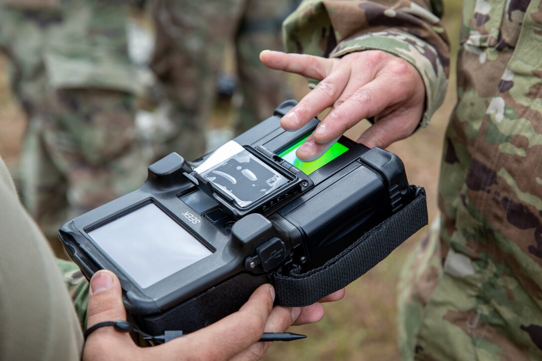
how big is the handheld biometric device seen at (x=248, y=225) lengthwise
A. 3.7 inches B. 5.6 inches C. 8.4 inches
C.
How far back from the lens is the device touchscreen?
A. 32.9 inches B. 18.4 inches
B.
